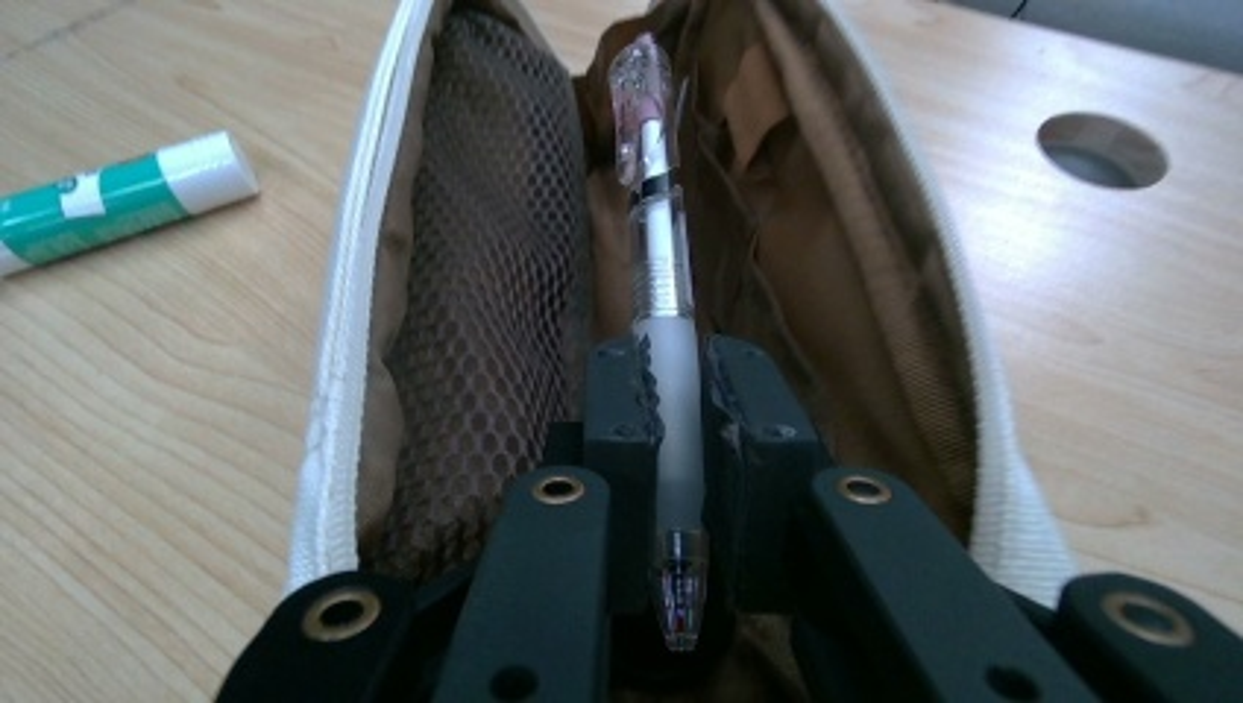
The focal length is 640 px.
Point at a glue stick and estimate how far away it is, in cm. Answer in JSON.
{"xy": [63, 218], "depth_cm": 22.5}
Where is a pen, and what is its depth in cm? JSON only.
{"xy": [669, 593], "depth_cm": 9.3}
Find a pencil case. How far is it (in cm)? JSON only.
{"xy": [482, 250], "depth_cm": 13.6}
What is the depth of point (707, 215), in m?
0.181
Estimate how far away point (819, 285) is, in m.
0.130
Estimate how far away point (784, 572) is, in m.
0.080
